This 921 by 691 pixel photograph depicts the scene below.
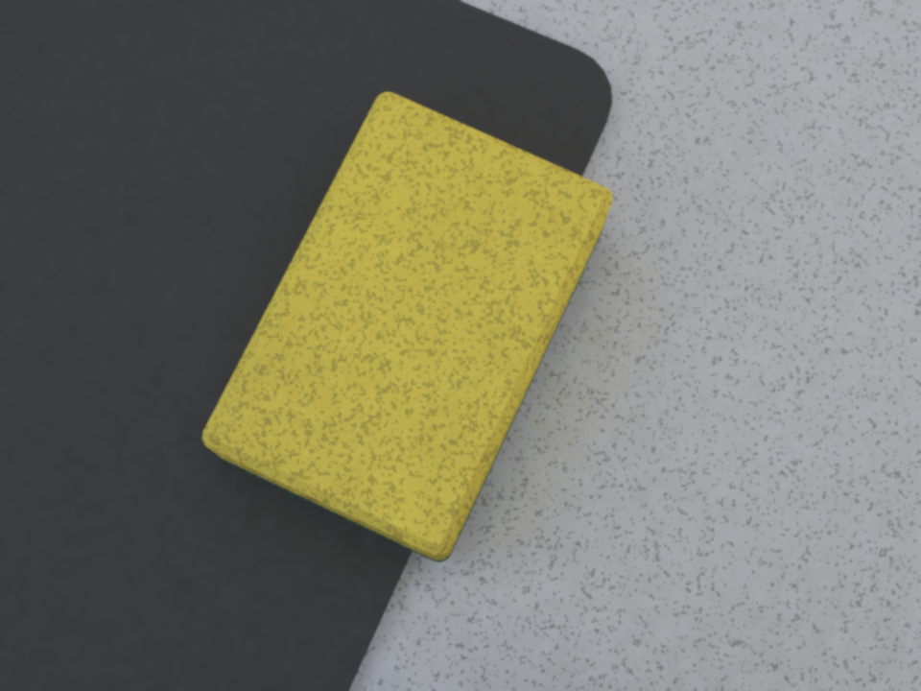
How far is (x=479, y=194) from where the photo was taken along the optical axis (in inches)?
11.20

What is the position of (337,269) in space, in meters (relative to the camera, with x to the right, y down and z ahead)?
(-0.026, -0.016, 0.281)

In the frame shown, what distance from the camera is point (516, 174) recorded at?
28.6 cm

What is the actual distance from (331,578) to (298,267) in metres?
0.068

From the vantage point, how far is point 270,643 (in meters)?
0.287

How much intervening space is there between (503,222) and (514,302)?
0.70 inches

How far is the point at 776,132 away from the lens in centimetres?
31.6

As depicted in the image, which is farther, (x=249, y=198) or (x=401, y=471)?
(x=249, y=198)

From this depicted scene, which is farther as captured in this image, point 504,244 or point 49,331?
point 49,331

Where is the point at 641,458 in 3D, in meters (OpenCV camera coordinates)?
(0.040, 0.025, 0.299)

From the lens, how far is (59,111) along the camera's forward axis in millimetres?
314

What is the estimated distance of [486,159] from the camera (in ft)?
0.939

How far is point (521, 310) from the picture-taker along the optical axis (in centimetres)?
27.9

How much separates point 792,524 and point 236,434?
12.3 centimetres

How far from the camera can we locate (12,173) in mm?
311

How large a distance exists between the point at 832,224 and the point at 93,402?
0.570ft

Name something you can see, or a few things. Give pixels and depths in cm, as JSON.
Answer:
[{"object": "sponge", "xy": [410, 325], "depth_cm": 27.8}]

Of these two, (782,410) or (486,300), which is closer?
(486,300)
